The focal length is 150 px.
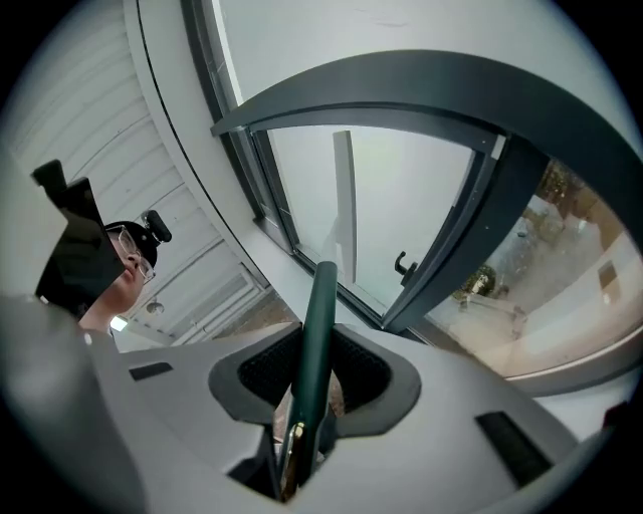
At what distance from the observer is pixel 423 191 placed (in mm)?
293

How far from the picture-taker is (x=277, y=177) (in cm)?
73.2

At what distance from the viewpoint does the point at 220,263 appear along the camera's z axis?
181.2 centimetres

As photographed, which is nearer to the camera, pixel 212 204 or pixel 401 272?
pixel 401 272

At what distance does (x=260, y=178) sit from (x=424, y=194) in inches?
27.10

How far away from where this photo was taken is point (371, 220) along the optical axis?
18.92 inches

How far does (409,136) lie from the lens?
9.50 inches

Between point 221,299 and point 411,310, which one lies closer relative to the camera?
point 411,310

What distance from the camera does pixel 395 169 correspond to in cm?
31.5

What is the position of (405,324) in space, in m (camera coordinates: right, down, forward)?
(0.373, 0.313, 0.564)

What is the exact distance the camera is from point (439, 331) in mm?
623

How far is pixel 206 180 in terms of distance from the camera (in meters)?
1.048

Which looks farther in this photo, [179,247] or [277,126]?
[179,247]

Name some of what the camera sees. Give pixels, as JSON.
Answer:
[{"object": "blade", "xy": [344, 201]}, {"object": "handle", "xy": [316, 332]}]

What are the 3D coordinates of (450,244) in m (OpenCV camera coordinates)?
(0.267, -0.015, 0.250)

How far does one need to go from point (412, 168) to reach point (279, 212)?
2.278ft

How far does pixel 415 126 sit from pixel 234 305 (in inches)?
90.79

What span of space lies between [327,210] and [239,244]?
1440 millimetres
